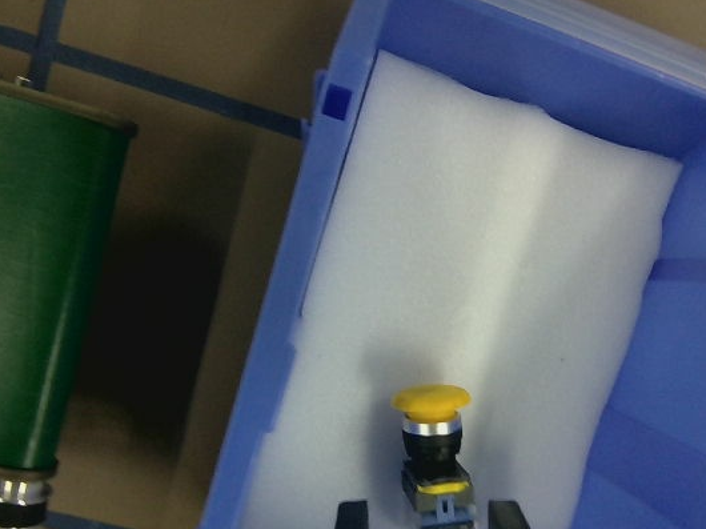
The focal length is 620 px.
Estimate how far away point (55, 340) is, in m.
0.263
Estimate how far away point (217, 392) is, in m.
0.338
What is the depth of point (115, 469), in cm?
33.6
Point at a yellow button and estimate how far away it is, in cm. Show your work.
Position in the image: (425, 403)
Edge pixels: (392, 403), (468, 403)
Span in the image = 468 − 392 = 76 px
True span ≈ 3.6 cm
Depth = focal length × true span ÷ span in the image = 620 × 3.6 ÷ 76 = 29.4 cm
